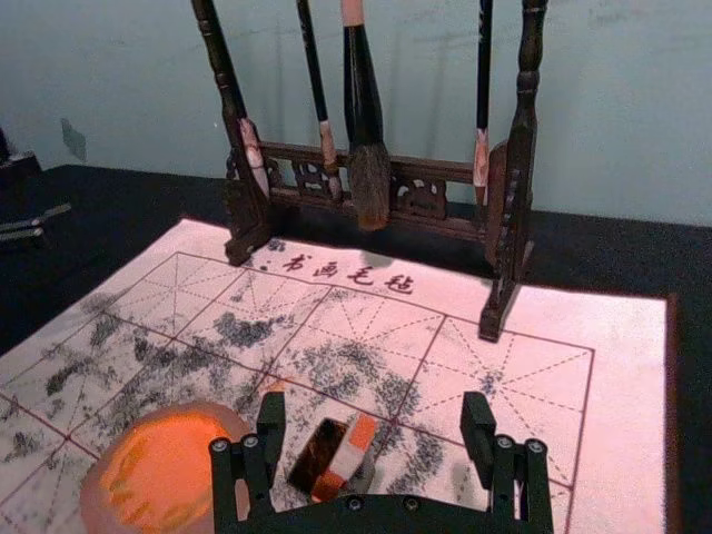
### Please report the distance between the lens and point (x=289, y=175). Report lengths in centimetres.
about 51.3 centimetres

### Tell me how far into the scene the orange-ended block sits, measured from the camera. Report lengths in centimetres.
about 18.5 centimetres

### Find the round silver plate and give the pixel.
This photo doesn't show any round silver plate.

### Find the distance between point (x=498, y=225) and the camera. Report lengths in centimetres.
about 29.5 centimetres

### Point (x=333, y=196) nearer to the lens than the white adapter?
I can't see the white adapter here.

